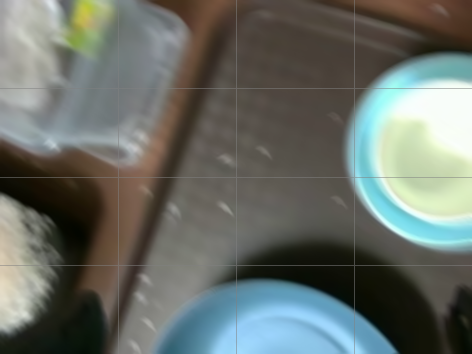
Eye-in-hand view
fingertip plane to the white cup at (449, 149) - 20.1 cm
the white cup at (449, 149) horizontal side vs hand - right
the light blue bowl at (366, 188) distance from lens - 26.6 cm
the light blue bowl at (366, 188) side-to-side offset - right 6.2 cm
